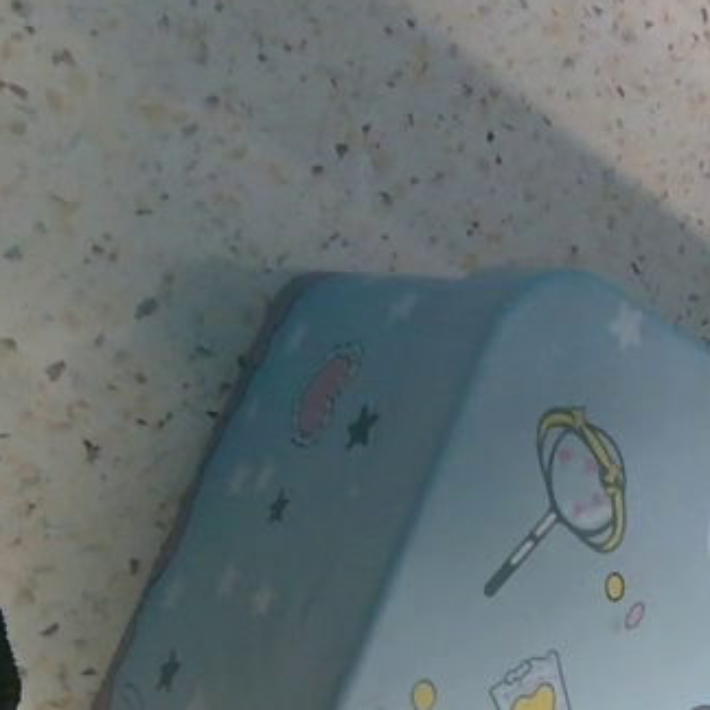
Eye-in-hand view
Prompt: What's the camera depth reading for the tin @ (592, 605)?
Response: About 4.4 in from the camera.

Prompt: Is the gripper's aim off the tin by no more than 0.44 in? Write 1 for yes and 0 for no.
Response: 0

